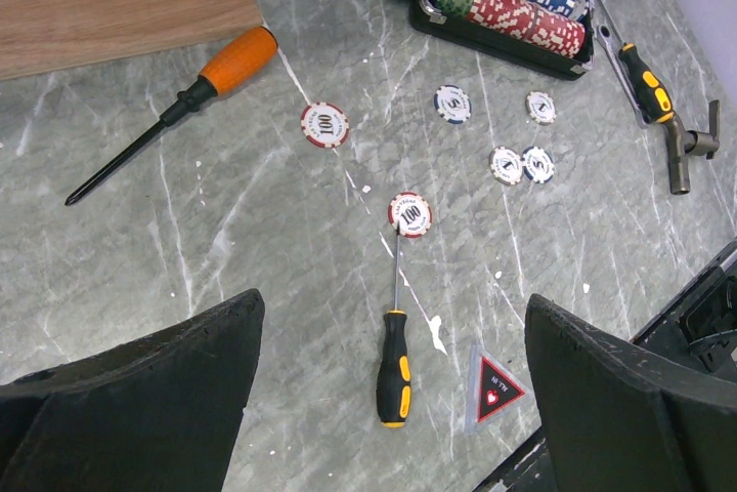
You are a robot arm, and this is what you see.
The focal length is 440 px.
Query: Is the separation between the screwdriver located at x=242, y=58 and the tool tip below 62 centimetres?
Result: yes
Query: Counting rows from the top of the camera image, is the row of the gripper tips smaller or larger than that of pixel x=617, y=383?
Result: smaller
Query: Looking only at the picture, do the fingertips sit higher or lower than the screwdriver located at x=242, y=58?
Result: lower
